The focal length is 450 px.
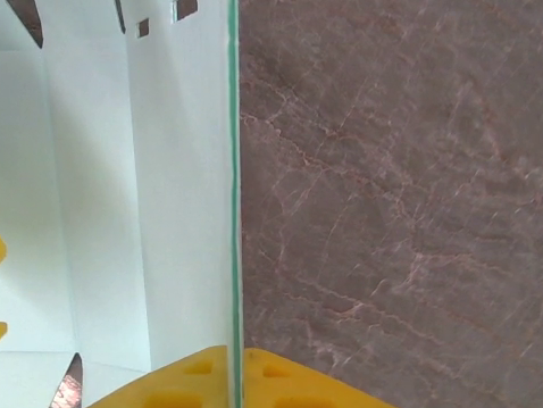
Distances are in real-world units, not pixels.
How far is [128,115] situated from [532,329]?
0.867 feet

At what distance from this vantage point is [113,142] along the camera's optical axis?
20.6cm

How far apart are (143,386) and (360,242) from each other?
192mm

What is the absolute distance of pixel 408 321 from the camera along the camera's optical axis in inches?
10.32

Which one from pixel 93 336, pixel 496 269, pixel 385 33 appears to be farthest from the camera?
pixel 496 269

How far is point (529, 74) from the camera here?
10.21 inches

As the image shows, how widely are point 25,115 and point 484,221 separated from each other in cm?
25.3

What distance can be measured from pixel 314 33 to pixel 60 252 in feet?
0.559

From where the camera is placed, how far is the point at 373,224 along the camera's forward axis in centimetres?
25.1

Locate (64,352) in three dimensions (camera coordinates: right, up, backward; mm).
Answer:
(-104, -75, -216)

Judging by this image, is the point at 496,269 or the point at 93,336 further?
the point at 496,269

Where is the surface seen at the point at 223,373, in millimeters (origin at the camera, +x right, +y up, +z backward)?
(-9, -31, -80)

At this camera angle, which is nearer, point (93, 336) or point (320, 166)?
point (93, 336)

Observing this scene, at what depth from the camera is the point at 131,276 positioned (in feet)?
0.697

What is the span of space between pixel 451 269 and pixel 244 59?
0.547 ft

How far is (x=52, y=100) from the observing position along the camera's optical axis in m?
0.203

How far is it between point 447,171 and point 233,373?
21.4 cm

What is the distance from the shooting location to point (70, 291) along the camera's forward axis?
213 millimetres

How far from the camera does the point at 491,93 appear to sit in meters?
0.256

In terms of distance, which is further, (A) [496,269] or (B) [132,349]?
(A) [496,269]

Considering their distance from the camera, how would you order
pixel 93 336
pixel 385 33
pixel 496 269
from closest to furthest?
pixel 93 336
pixel 385 33
pixel 496 269

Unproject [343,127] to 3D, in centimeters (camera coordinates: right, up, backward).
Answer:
(3.8, 4.1, -24.2)

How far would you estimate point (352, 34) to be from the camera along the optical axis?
0.778 feet
